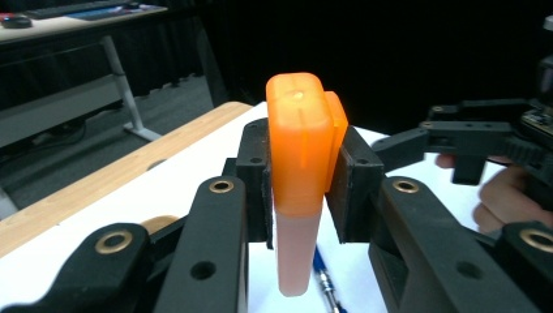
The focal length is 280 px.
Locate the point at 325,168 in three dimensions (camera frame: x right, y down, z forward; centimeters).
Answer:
(1.6, 0.4, 9.1)

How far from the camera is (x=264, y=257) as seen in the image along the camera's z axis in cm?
28.7

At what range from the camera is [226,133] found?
0.492 m

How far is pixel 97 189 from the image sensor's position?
41.0 cm

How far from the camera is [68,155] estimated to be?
1.634 m

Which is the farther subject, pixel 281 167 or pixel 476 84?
pixel 476 84

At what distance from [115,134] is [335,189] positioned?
2.015 m

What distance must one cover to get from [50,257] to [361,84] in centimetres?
89.0

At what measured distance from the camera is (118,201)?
365 millimetres

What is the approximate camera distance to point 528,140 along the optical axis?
16.4cm

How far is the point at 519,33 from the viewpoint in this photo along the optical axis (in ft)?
2.049

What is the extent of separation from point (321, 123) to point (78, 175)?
5.732 ft

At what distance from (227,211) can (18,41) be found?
1.149m

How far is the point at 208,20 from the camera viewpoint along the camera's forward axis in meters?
1.309

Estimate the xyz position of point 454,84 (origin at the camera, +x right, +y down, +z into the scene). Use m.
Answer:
(0.474, -0.195, 0.749)

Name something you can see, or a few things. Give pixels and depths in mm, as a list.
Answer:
- orange-capped stick [296, 142]: 82 mm

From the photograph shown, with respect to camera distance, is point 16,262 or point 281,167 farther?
point 16,262
